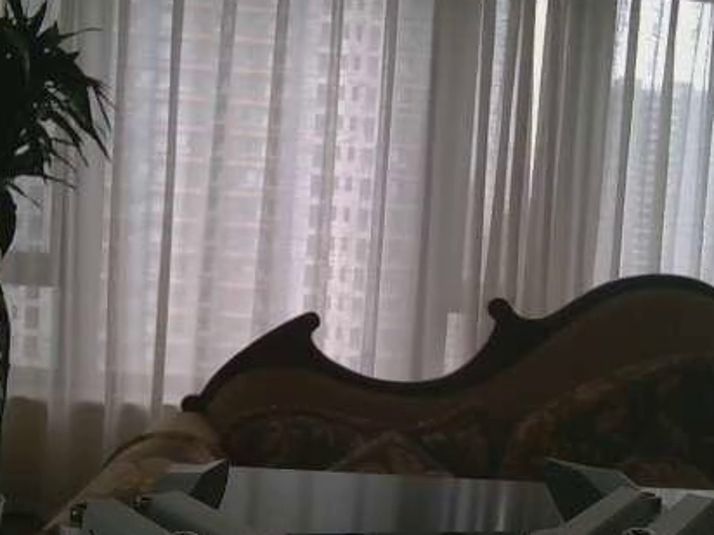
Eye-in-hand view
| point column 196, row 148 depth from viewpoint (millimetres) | 2497 |
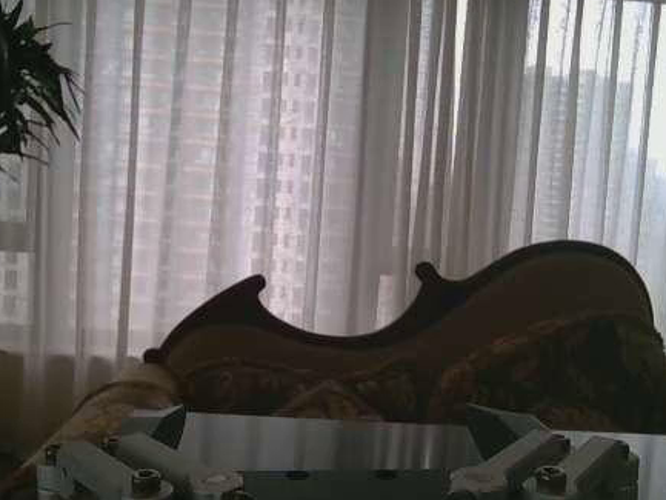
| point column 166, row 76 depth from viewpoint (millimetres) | 2451 |
